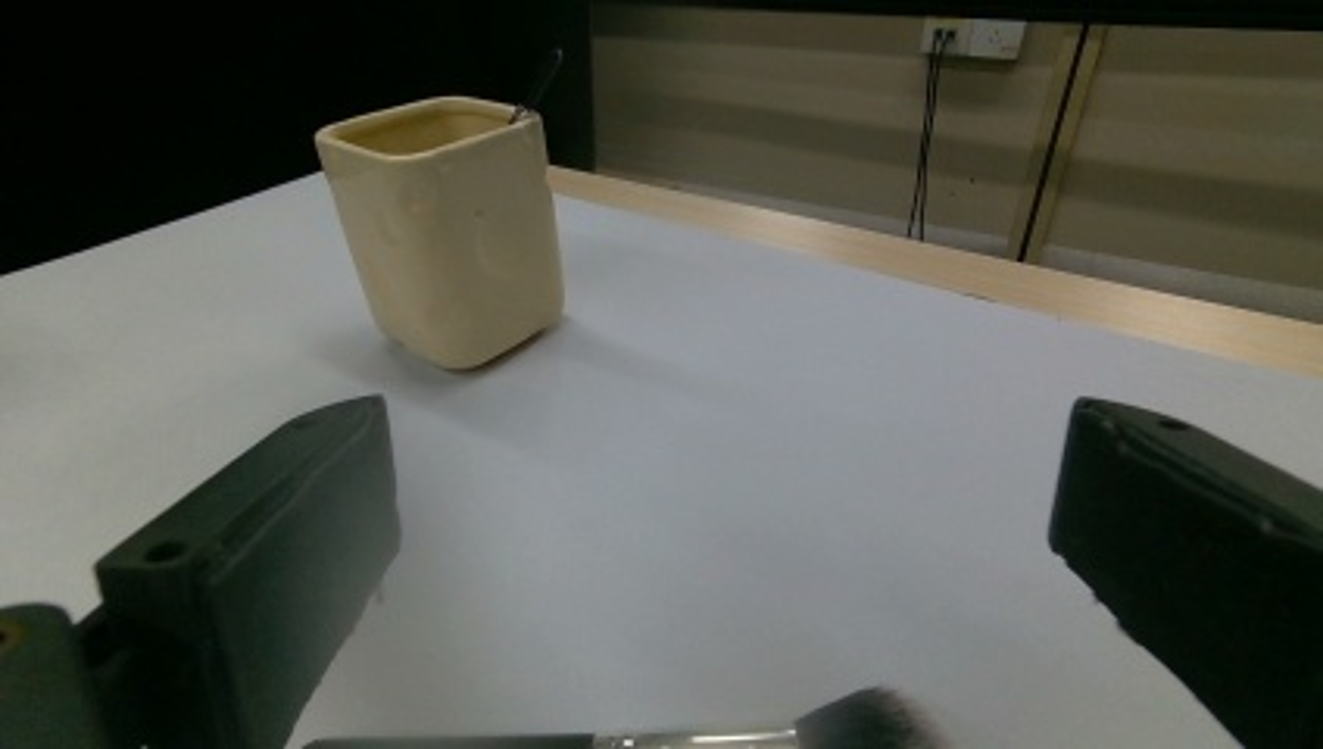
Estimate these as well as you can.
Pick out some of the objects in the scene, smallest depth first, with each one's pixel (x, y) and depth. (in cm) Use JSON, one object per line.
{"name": "beige ceramic cup", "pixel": [444, 204], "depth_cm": 27.8}
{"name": "white power outlet", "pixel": [971, 39], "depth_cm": 121.0}

